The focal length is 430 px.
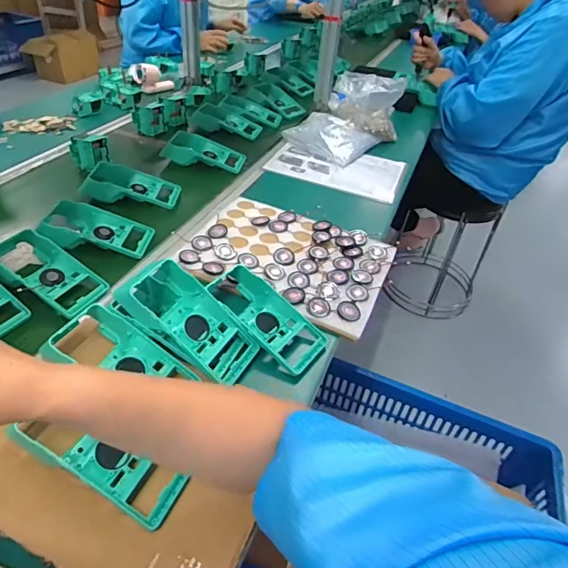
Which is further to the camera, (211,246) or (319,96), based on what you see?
(319,96)

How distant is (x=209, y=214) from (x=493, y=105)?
845mm

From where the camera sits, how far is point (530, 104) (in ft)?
4.007

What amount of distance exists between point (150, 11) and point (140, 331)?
166.0cm

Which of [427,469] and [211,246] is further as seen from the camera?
[211,246]

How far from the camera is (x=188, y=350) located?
0.527m

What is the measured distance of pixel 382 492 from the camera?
0.960ft

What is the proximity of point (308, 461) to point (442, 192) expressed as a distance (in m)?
1.508

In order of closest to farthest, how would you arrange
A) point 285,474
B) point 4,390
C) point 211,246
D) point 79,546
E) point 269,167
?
point 4,390 → point 285,474 → point 79,546 → point 211,246 → point 269,167

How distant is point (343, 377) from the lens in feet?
3.504

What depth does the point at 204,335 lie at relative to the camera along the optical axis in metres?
0.568

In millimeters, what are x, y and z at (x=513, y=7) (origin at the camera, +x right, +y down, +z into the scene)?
(690, -837, 1316)

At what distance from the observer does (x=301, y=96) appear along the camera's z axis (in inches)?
57.14

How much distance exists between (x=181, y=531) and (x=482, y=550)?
12.07 inches

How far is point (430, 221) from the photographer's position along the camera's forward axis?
6.283 ft

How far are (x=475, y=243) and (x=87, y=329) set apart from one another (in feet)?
5.547

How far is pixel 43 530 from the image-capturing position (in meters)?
0.410

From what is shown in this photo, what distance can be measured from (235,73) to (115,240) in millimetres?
963

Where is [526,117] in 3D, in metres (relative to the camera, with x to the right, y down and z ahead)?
(0.684, -0.475, 1.254)

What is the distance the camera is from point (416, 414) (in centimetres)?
103.9

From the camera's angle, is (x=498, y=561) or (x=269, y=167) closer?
(x=498, y=561)

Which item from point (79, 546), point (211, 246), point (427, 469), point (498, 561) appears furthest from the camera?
point (211, 246)

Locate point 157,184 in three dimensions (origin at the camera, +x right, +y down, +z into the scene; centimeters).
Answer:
(-26.7, -21.0, 89.0)
